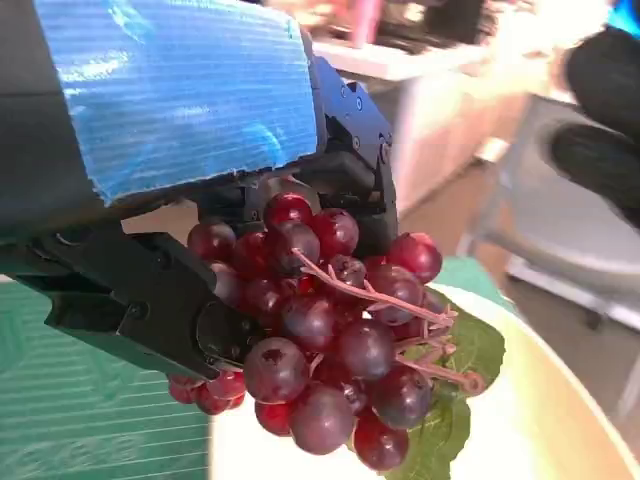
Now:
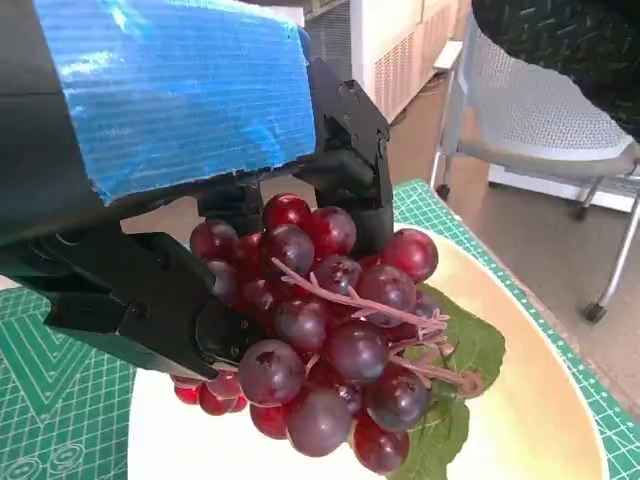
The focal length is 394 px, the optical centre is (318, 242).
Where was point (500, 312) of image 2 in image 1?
[557, 393]
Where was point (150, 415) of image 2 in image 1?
[233, 420]
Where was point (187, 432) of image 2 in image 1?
[256, 446]
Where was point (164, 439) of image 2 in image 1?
[241, 447]
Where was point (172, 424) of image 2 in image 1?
[247, 435]
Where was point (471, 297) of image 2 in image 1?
[527, 374]
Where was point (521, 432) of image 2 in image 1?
out of view
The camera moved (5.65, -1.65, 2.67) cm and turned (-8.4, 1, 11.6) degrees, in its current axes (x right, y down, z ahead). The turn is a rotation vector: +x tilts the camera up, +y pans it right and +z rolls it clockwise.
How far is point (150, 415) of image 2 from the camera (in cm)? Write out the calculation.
In image 1: (233, 420)
Lens distortion: small
Corrected for the turn = (233, 420) rotated by (8.4, -1, -11.6) degrees = (261, 368)
Disparity in x = 261 − 150 = 111 px
Pixels from centre = 261 − 318 = -57 px
Depth = (focal length × move right − pixels from centre × move ahead) / disparity = (394 × 5.65 − (-57) × 2.67) / 111 = (2226.1 − (-152.19)) / 111 = 2378.29 / 111 = 21.4 cm
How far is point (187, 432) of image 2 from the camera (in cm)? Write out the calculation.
In image 1: (256, 446)
Lens distortion: small
Corrected for the turn = (256, 446) rotated by (8.4, -1, -11.6) degrees = (287, 386)
Disparity in x = 287 − 187 = 100 px
Pixels from centre = 287 − 318 = -31 px
Depth = (focal length × move right − pixels from centre × move ahead) / disparity = (394 × 5.65 − (-31) × 2.67) / 100 = (2226.1 − (-82.77)) / 100 = 2308.87 / 100 = 23.1 cm
